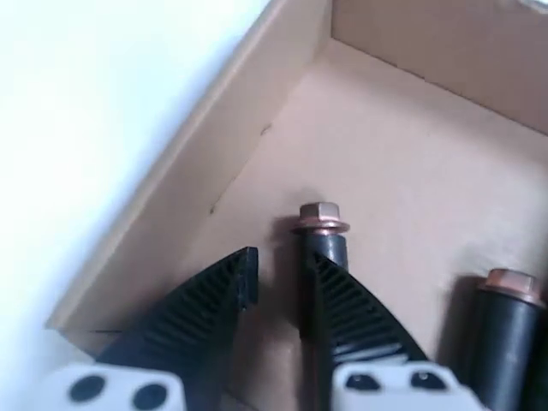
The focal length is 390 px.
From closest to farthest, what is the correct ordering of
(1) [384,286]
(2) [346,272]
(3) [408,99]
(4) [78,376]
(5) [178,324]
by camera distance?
(4) [78,376] → (5) [178,324] → (2) [346,272] → (1) [384,286] → (3) [408,99]

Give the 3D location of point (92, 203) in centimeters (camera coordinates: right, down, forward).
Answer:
(-7.8, -0.1, 16.0)

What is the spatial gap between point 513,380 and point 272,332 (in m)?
0.078

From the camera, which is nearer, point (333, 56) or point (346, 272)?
point (346, 272)

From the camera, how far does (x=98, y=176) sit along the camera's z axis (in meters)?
0.164

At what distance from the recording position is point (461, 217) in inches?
5.97

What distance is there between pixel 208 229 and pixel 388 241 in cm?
7.1

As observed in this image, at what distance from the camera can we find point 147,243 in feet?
0.392

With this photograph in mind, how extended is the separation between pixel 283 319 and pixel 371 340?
0.057m

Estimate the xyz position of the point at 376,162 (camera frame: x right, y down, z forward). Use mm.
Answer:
(39, -18, 160)

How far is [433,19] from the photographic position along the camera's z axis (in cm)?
14.3

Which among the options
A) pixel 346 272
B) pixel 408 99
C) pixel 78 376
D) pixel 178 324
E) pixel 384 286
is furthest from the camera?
pixel 408 99

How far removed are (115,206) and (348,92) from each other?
4.35 inches

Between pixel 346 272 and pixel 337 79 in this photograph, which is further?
pixel 337 79

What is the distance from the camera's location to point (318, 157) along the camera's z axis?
0.161 m

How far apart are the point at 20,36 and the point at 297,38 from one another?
5.56 inches

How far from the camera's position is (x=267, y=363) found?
13.8 cm

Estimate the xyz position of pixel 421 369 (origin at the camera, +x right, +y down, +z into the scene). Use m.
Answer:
(0.029, 0.033, 0.079)

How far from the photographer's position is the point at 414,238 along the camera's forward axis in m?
0.150

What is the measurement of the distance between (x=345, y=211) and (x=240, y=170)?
4.6 centimetres

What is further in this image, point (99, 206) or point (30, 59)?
point (30, 59)

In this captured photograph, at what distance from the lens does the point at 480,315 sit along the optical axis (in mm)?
128

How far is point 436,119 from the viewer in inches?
6.48
